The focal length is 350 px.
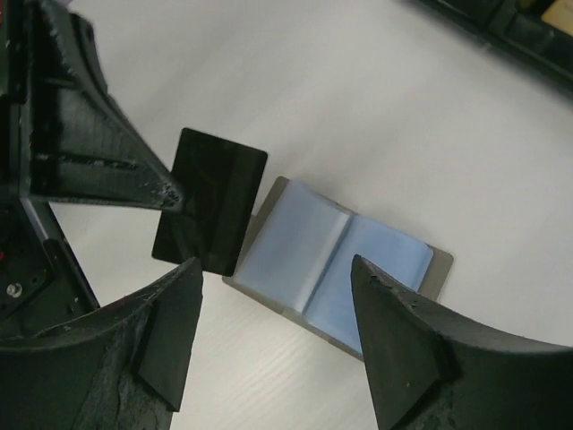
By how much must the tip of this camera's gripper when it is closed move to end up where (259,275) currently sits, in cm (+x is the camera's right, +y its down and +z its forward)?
(-1.8, 2.6, 13.2)

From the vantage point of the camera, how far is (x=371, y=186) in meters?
0.306

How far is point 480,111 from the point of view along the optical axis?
30.2cm

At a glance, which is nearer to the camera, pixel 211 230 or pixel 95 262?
pixel 211 230

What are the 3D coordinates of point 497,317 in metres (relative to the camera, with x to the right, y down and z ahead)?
(0.153, 0.072, 0.253)

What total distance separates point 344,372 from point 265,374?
0.063 metres

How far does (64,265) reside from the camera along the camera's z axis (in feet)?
1.173

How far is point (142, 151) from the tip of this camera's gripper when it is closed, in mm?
109

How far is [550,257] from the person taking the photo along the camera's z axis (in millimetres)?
256

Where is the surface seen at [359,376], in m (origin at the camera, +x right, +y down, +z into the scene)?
(0.055, 0.120, 0.263)

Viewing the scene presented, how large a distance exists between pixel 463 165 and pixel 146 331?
0.285 meters

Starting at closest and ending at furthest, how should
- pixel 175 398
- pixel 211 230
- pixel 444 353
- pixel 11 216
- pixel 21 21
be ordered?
1. pixel 444 353
2. pixel 175 398
3. pixel 21 21
4. pixel 211 230
5. pixel 11 216

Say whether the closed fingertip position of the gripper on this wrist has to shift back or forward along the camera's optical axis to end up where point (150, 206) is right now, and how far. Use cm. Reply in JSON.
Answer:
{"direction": "forward", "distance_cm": 5.8}

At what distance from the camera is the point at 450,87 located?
31.6 cm

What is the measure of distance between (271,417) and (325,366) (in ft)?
0.186

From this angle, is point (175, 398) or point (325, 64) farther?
point (325, 64)

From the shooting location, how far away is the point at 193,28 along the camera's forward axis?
41.8 cm

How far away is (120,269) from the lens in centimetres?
34.2

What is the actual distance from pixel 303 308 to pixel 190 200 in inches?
4.93

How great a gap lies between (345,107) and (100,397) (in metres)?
0.319

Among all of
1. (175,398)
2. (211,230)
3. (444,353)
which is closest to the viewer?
(444,353)

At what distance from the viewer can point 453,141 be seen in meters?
0.300

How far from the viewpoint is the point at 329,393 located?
26.5cm

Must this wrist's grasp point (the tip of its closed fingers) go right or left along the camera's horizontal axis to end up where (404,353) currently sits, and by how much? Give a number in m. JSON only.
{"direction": "right", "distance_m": 0.033}

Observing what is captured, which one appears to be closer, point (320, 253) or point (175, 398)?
point (175, 398)

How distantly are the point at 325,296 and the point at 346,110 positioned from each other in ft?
0.580

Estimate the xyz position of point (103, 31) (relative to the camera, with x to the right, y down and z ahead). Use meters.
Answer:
(-0.241, -0.245, 0.457)
